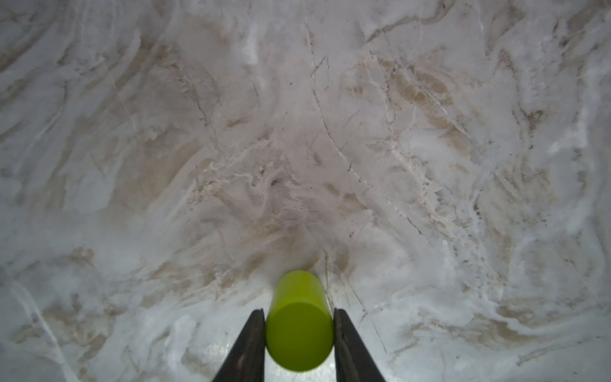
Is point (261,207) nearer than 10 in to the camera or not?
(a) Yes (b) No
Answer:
(a)
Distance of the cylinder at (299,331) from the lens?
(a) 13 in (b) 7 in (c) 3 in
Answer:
(c)
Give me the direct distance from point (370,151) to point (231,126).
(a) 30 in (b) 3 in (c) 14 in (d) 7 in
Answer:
(b)
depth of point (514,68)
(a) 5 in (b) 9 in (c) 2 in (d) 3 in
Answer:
(a)
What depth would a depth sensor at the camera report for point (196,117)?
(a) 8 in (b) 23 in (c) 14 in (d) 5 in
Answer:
(d)
